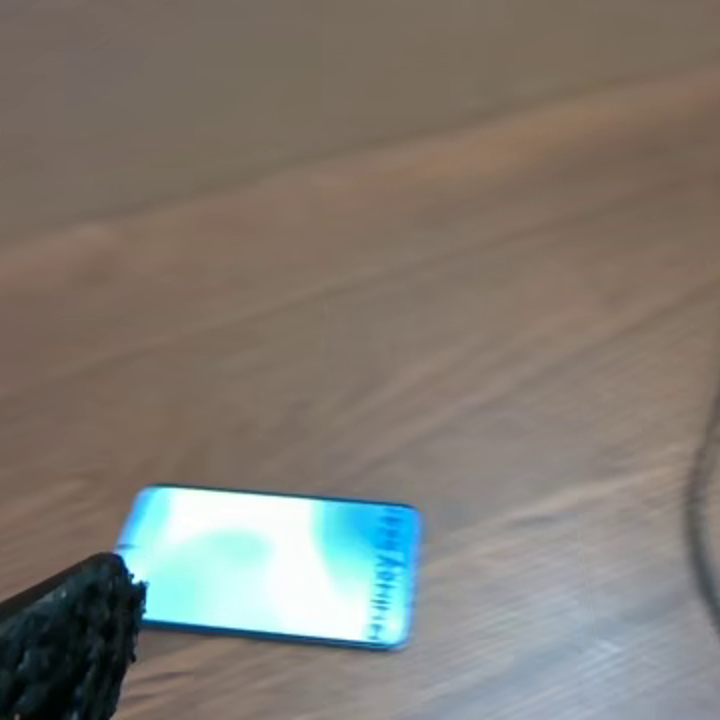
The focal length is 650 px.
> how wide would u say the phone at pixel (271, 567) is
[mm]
75 mm.
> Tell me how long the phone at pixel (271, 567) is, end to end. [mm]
162 mm.
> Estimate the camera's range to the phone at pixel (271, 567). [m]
0.336 m.
